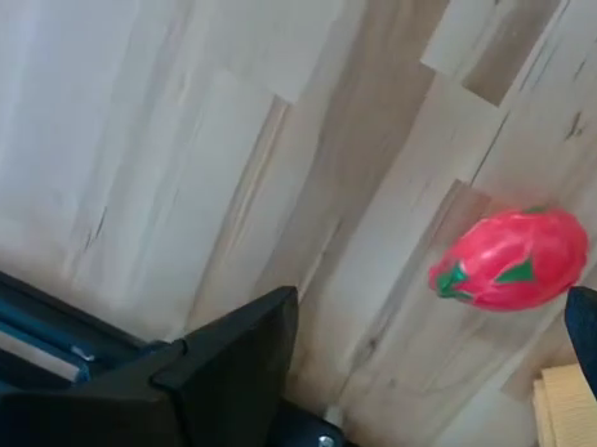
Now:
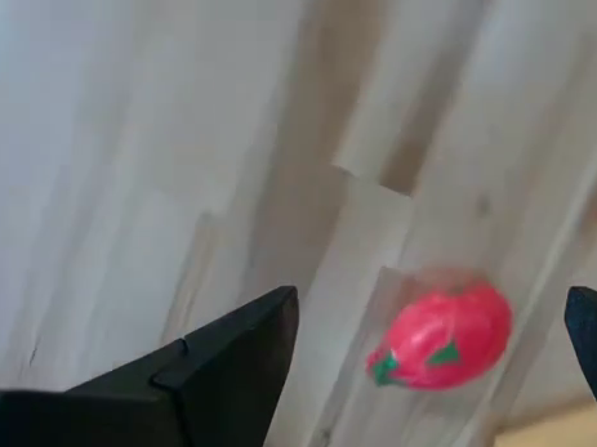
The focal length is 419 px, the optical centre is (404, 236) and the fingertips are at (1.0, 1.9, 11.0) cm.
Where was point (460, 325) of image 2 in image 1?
[538, 243]
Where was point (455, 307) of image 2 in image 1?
[535, 225]
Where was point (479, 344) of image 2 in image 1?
[553, 267]
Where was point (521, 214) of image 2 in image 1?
out of view
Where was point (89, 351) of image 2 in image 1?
[151, 231]
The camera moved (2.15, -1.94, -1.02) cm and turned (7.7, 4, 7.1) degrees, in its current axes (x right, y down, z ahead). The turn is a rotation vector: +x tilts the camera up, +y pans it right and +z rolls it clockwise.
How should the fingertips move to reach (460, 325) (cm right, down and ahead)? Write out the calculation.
Same point in image 1: (538, 243)
Lens distortion: small
Corrected for the turn = (538, 243) rotated by (-7.7, -4, -7.1) degrees = (511, 284)
Disparity in x = 511 - 460 = 51 px
Pixels from centre = 511 - 404 = 107 px
Depth = (focal length · move right - pixels from centre · move ahead) / disparity = (419 · 2.15 - 107 · (-1.02)) / 51 = (900.85 - (-109.14)) / 51 = 1009.99 / 51 = 19.8 cm
Right of the camera = (x - centre x) · depth / focal length = (460 - 404) · 19.8 / 419 = 2.6 cm
Down from the camera = (y - centre y) · depth / focal length = (325 - 236) · 19.8 / 419 = 4.2 cm
Offset = (right, down, depth) - fingertips = (2.6, 4.2, 19.8) - (1.0, 1.9, 11.0) = (1.6, 2.3, 8.8) cm
Between the fingers? no
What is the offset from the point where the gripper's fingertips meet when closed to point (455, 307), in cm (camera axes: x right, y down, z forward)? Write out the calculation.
Same point in image 1: (535, 225)
Lens distortion: small
Corrected for the turn = (535, 225) rotated by (-7.7, -4, -7.1) degrees = (505, 267)
Disparity in x = 505 - 455 = 50 px
Pixels from centre = 505 - 404 = 101 px
Depth = (focal length · move right - pixels from centre · move ahead) / disparity = (419 · 2.15 - 101 · (-1.02)) / 50 = (900.85 - (-103.02)) / 50 = 1003.87 / 50 = 20.1 cm
Right of the camera = (x - centre x) · depth / focal length = (455 - 404) · 20.1 / 419 = 2.4 cm
Down from the camera = (y - centre y) · depth / focal length = (307 - 236) · 20.1 / 419 = 3.4 cm
Offset = (right, down, depth) - fingertips = (2.4, 3.4, 20.1) - (1.0, 1.9, 11.0) = (1.4, 1.5, 9.1) cm
Between the fingers? no
